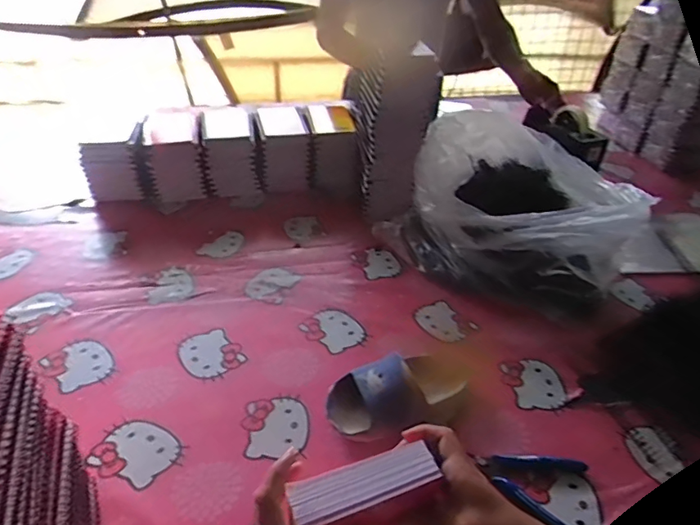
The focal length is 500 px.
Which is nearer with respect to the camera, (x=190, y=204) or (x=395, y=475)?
(x=395, y=475)

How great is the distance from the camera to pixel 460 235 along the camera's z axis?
2.462 ft

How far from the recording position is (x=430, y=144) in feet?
2.508

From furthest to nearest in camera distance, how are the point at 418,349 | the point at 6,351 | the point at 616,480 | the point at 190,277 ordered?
the point at 190,277
the point at 418,349
the point at 616,480
the point at 6,351

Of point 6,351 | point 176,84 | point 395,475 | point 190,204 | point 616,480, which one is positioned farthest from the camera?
point 176,84

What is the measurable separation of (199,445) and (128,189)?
0.553m

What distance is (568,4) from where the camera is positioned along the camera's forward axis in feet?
6.114

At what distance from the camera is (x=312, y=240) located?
84.9 cm

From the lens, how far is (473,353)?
0.667 m

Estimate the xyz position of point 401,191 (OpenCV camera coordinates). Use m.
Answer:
(0.089, -0.121, 0.863)

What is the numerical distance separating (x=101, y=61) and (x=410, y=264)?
1574mm

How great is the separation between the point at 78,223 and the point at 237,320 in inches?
14.98

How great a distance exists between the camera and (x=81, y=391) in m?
0.589

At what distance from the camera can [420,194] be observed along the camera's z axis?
31.08 inches

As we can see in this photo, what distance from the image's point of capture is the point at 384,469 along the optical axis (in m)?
0.442

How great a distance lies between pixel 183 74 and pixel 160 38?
0.459 feet

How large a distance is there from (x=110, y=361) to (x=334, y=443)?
0.302 metres

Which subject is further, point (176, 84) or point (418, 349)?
point (176, 84)

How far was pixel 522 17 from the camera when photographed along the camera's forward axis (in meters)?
2.102

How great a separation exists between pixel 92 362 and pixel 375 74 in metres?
0.579

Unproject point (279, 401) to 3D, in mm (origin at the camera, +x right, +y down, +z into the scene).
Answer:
(-83, 163, 594)

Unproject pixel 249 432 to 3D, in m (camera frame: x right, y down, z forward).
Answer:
(-0.111, 0.188, 0.559)

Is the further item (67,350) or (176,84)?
(176,84)
